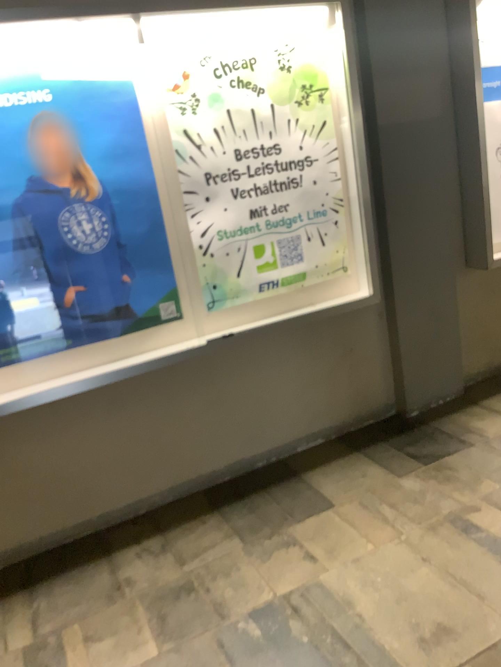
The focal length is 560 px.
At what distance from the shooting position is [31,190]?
7.45 ft

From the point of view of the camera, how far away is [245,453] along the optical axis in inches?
116

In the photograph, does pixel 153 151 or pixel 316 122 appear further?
pixel 316 122

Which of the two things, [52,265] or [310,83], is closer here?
[52,265]

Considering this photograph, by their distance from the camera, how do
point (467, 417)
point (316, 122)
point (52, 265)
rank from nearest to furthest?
point (52, 265) < point (316, 122) < point (467, 417)

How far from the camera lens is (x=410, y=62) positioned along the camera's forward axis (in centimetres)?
288

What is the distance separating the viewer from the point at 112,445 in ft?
8.66

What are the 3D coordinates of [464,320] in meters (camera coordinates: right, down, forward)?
(1.29, -0.03, 3.37)

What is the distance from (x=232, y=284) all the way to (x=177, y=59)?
1.01m

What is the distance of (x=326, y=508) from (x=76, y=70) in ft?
7.00

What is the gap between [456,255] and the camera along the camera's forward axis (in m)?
3.30

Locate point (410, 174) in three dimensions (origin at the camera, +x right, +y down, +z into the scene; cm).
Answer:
(86, -81, 301)

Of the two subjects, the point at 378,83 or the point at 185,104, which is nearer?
the point at 185,104

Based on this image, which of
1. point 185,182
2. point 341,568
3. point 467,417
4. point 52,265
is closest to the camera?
point 341,568

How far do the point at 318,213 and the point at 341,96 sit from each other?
1.87 feet

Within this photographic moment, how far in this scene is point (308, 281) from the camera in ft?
9.49

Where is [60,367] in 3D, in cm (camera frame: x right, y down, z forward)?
(-82, 18, 243)

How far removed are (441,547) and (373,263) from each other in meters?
1.46

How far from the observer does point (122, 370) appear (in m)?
2.45

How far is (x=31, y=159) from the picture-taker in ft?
7.38

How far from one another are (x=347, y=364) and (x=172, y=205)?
4.32 feet

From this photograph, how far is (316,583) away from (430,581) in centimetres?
41

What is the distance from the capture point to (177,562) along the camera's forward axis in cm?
233
